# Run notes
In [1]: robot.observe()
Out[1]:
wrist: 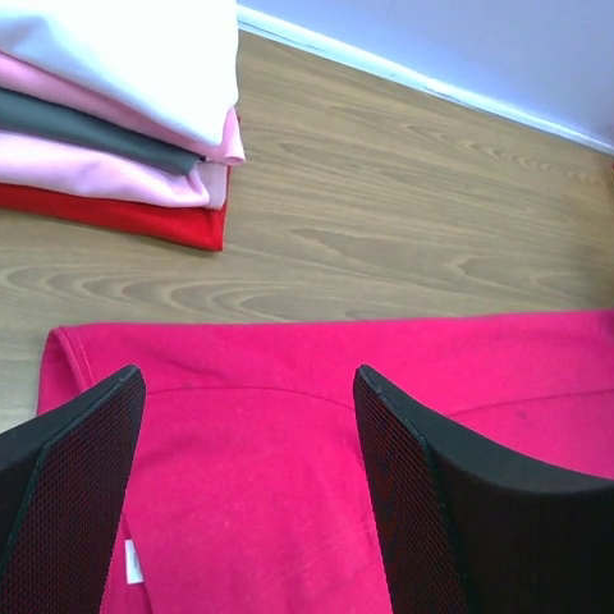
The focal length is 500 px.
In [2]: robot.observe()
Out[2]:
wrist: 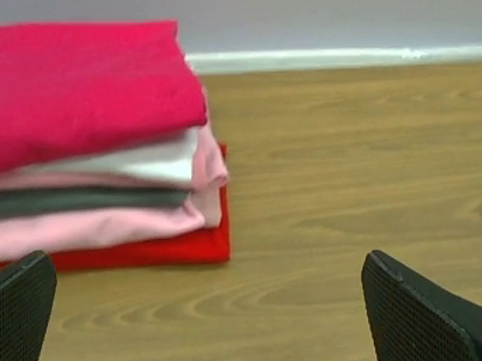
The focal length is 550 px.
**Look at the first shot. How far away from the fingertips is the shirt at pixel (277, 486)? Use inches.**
9.0 inches

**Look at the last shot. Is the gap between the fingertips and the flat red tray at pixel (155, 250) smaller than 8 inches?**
no

